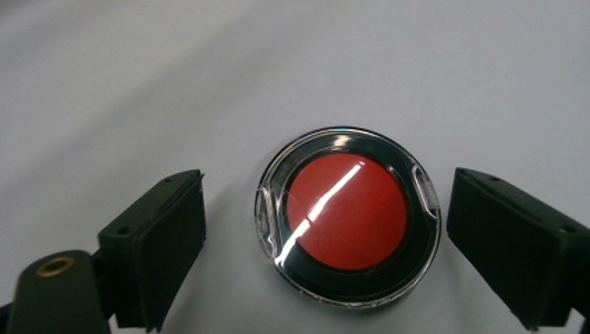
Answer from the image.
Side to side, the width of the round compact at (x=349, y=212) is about 2.5 inches.
